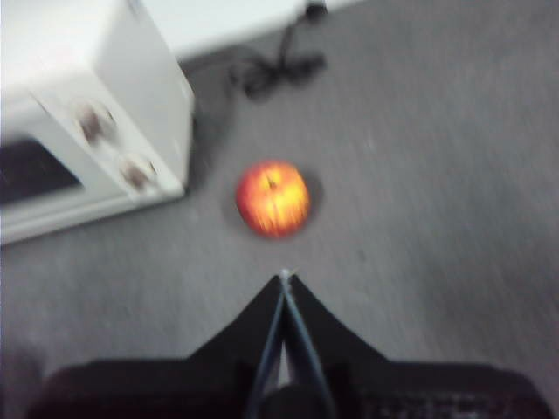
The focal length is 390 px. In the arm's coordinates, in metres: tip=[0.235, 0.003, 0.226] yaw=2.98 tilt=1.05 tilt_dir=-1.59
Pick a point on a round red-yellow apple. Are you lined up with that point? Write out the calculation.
Round red-yellow apple: pixel (272, 194)
Spot straight below the gripper: (349, 414)
Gap right in the picture: about -0.049 m
Gap up in the picture: about 0.177 m
Picture right, in the arm's axes = (cos(yaw), sin(yaw)) = (cos(2.98), sin(2.98)) = (-0.987, 0.161)
Picture up, in the arm's axes = (-sin(yaw), cos(yaw)) = (-0.161, -0.987)
Move = gap right * picture right + gap up * picture up = -0.049 * (-0.987, 0.161) + 0.177 * (-0.161, -0.987) = (0.020, -0.183) m
New position = tip + move = (0.235, 0.003) + (0.020, -0.183) = (0.255, -0.180) m
Distance to move = sqrt(0.020^2 + (-0.183)^2) = 0.184 m
Lined up (within 0.02 m)? 0.184 >= 0.02, so no
